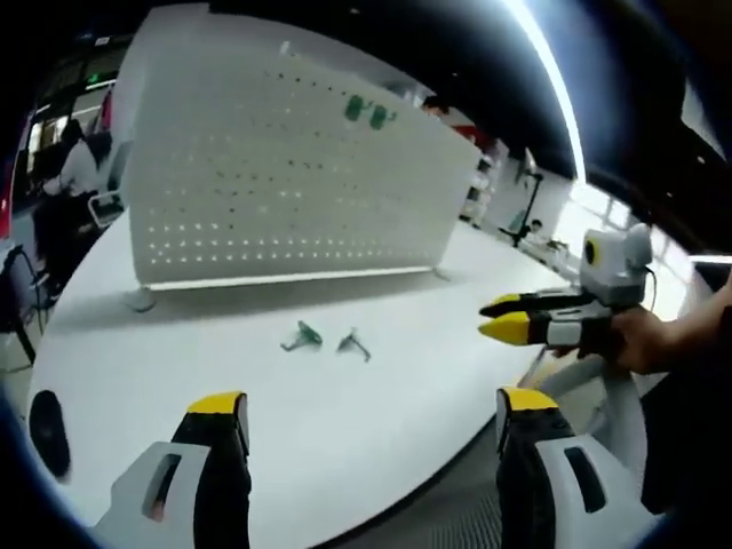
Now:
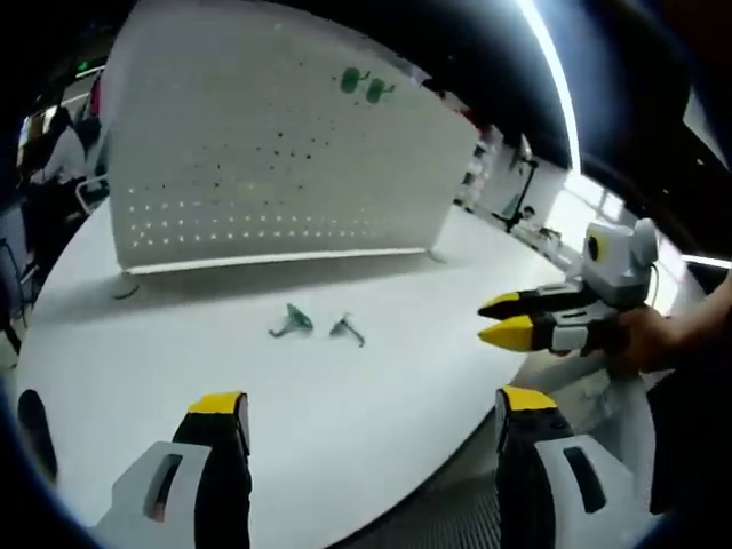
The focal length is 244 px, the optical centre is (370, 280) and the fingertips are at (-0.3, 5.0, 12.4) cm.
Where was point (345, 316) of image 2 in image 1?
[353, 332]
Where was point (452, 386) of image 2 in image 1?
[454, 395]
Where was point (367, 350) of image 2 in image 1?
[373, 364]
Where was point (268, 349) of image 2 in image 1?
[278, 362]
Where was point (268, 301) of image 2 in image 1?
[279, 318]
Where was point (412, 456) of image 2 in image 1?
[413, 460]
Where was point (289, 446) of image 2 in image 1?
[294, 450]
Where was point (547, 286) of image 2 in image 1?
[547, 290]
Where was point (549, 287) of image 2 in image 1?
[549, 291]
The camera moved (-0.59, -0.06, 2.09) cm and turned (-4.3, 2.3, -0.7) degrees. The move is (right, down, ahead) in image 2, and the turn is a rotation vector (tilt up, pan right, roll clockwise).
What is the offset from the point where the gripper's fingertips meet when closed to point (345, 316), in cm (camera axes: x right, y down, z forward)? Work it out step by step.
In image 1: (353, 332)
Lens distortion: small
Without the rotation = (353, 332) rotated by (4.3, -2.3, 0.7) degrees = (343, 313)
Parallax in y = 313 - 316 = -3 px, too small to triangulate
Depth by eye: about 32.4 cm
Right of the camera = (x - centre x) * depth / focal length = (345 - 370) * 32.4 / 244 = -3.3 cm
Down from the camera = (y - centre y) * depth / focal length = (316 - 280) * 32.4 / 244 = 4.8 cm
From the fingertips = (right, down, depth) - fingertips = (-3.3, 4.8, 32.4) - (-0.3, 5.0, 12.4) = (-3.0, -0.2, 20.0) cm
If I closed now, would that point be between the fingertips? no
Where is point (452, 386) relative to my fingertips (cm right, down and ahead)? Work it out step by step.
In image 1: (454, 395)
Lens distortion: too large to triangulate
Depth by eye: about 27.2 cm
Right of the camera: about 10.3 cm
Down from the camera: about 13.2 cm
From the fingertips = (right, down, depth) - fingertips = (10.3, 13.2, 27.2) - (-0.3, 5.0, 12.4) = (10.6, 8.2, 14.8) cm
If I closed now, would that point be between the fingertips? no
